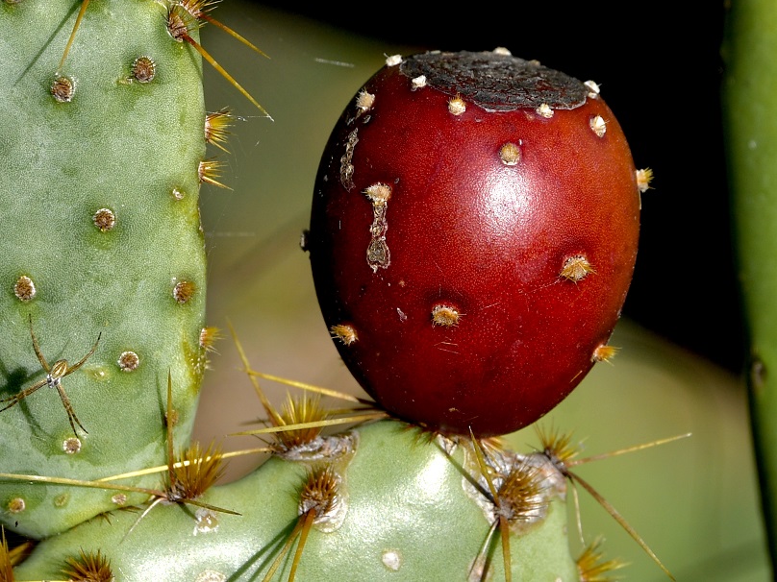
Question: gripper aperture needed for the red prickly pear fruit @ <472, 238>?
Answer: 47mm.

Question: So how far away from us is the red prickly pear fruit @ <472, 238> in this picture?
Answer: 193mm.

